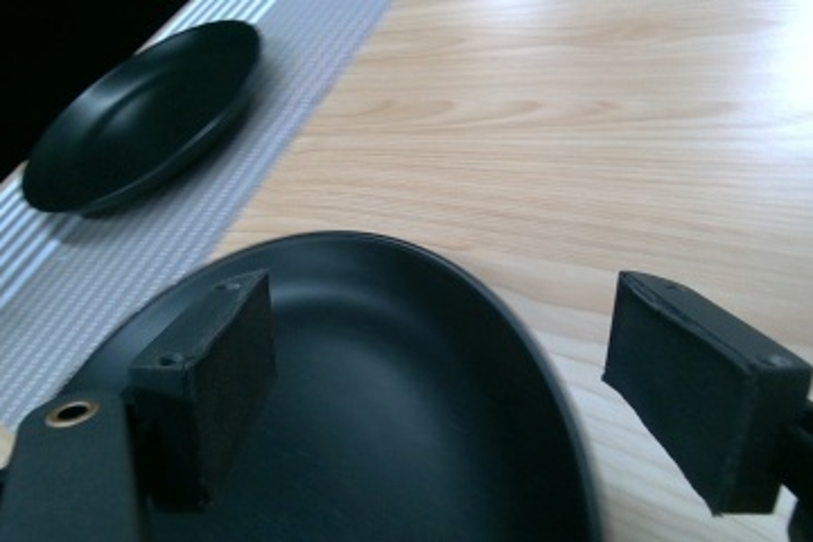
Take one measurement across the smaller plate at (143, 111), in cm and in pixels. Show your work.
Actual span ≈ 20.0 cm
Edges: (28, 199), (261, 43)
Apparent span = √((261 − 28)² + (199 − 43)²) = 280 px
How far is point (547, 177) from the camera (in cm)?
22.4
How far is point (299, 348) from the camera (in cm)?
19.8
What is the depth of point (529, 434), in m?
0.14
